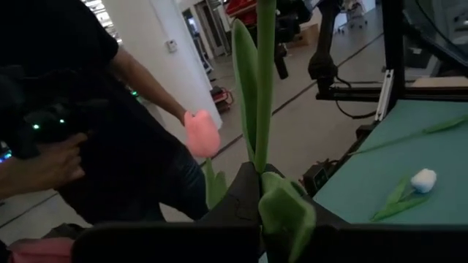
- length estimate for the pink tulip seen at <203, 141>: 4 cm
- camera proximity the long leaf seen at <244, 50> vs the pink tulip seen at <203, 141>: the long leaf
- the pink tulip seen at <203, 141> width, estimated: 3 cm
